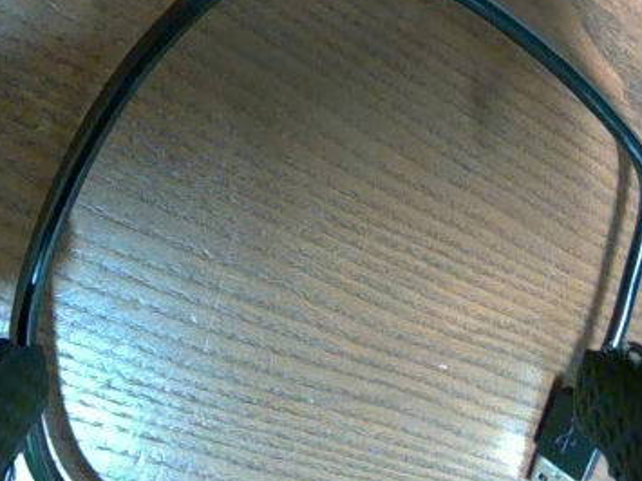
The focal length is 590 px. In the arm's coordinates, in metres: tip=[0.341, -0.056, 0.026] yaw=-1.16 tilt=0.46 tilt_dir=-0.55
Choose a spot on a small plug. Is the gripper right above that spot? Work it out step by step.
Small plug: at (566, 449)
Where the gripper would land: (248, 292)
Offset right in the picture ~ 0.089 m
Offset up in the picture ~ -0.058 m
Picture right, in the arm's axes = (cos(yaw), sin(yaw)) = (cos(-1.16), sin(-1.16)) = (0.399, -0.917)
Picture up, in the arm's axes = (-sin(yaw), cos(yaw)) = (0.917, 0.399)
Move = offset right * picture right + offset up * picture up = 0.089 * (0.399, -0.917) + (-0.058) * (0.917, 0.399) = (-0.018, -0.105) m
Goal = tip + move = (0.341, -0.056) + (-0.018, -0.105) = (0.323, -0.161) m
Length of the move = sqrt((-0.018)**2 + (-0.105)**2) = 0.107 m
Lined up (within 0.02 m)? 0.107 >= 0.02, so no
